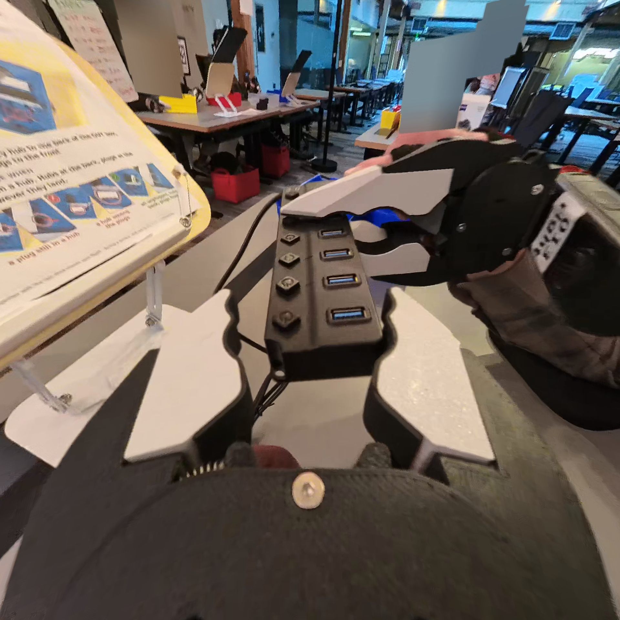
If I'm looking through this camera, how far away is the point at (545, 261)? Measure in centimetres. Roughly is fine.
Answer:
15 cm or so.
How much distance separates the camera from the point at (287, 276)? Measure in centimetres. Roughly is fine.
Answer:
Looks like 12 cm.
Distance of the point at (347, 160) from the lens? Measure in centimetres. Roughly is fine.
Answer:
Around 416 cm.
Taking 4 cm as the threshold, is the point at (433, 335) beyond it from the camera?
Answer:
yes
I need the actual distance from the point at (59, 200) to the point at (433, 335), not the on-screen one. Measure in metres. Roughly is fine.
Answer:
About 0.29 m, straight-line.
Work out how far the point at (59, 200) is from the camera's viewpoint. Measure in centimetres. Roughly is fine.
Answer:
Looks like 21 cm.
